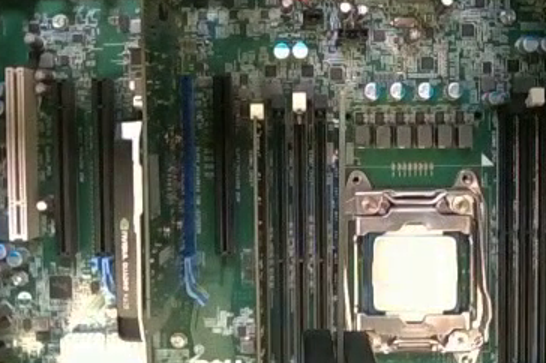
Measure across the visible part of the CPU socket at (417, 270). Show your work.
Physical size ≈ 8.2 cm
Edges: (417, 189), (417, 350)
Size in pixels = 350 − 189 = 161 px
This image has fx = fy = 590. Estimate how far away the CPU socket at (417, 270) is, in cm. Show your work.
Depth = focal length × physical size / size in pixels = 590 × 8.2 / 161 = 30.0 cm
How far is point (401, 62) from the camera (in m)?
0.301
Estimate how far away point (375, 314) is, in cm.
29.9
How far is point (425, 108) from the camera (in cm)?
30.1
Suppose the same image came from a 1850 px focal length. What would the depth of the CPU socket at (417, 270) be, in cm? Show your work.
Depth = focal length × physical size / size in pixels = 1850 × 8.2 / 161 = 94.2 cm
